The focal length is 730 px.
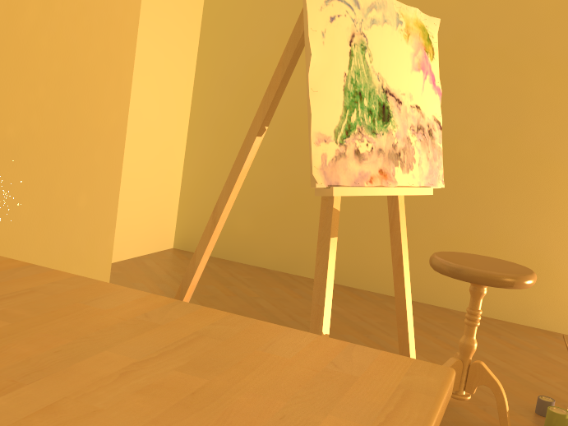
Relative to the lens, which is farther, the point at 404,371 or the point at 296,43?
the point at 296,43

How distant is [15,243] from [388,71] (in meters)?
1.89

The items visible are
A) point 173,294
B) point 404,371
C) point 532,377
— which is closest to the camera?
point 404,371

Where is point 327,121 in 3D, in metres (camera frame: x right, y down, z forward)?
(0.14, -0.30, 2.36)

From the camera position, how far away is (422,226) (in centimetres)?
421

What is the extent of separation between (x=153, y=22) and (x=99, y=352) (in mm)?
3677

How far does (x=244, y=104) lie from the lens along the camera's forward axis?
452cm

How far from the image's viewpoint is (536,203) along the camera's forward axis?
4.00m

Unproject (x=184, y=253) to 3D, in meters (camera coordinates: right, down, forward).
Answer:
(-0.64, 0.26, 4.63)

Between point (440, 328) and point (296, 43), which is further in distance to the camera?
point (440, 328)

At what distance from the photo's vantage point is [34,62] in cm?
111

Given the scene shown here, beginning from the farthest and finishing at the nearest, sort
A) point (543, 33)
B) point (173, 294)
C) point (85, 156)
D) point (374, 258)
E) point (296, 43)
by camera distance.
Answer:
point (374, 258) → point (543, 33) → point (173, 294) → point (296, 43) → point (85, 156)

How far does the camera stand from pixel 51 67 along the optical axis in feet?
3.76

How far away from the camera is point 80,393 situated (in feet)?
1.70

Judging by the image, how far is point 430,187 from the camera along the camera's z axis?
118 inches

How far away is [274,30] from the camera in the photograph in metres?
4.42

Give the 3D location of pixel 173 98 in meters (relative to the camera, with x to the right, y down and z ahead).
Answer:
(-0.67, -0.70, 4.41)

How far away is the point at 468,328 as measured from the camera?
2503 millimetres

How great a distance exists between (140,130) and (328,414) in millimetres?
3715

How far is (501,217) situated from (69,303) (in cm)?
362

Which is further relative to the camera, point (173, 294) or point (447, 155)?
point (447, 155)

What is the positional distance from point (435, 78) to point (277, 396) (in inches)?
107

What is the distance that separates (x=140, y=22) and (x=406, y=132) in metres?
1.79
